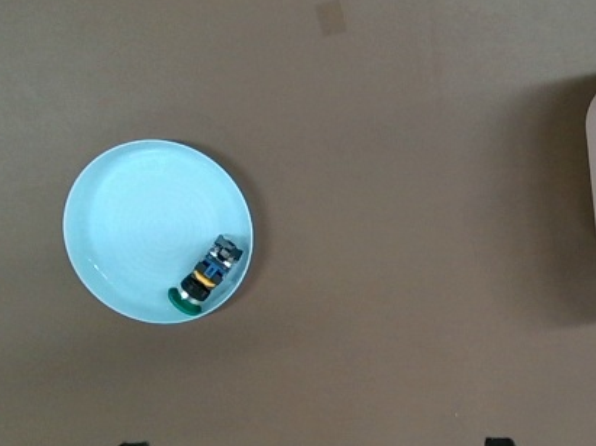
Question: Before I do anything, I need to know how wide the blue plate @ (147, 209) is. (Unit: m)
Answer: 0.184 metres

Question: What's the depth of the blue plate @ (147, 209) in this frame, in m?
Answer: Depth: 0.561 metres.

